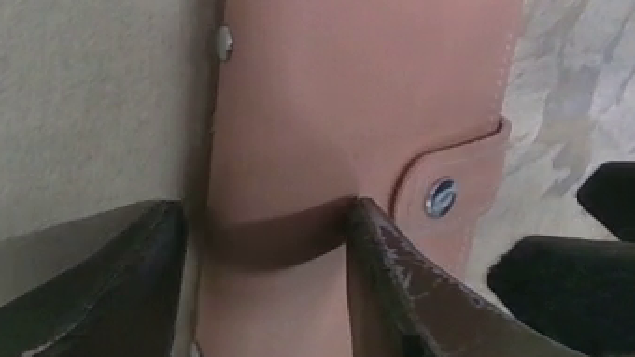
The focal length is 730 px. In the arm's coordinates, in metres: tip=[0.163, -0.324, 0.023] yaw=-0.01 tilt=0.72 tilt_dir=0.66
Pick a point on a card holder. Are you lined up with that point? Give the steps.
Card holder: pixel (365, 68)
Going straight down, the gripper lands at: (262, 214)
Error right in the picture: about 0.018 m
Error up in the picture: about 0.031 m
Picture right, in the arm's axes = (cos(yaw), sin(yaw)) = (cos(-0.01), sin(-0.01)) = (1.000, -0.010)
Picture up, in the arm's axes = (-sin(yaw), cos(yaw)) = (0.010, 1.000)
Move = error right * picture right + error up * picture up = 0.018 * (1.000, -0.010) + 0.031 * (0.010, 1.000) = (0.018, 0.031) m
Goal = tip + move = (0.163, -0.324) + (0.018, 0.031) = (0.181, -0.293) m
Length of the move = sqrt(0.018^2 + 0.031^2) = 0.036 m
Lined up (within 0.02 m)? 0.036 >= 0.02, so no
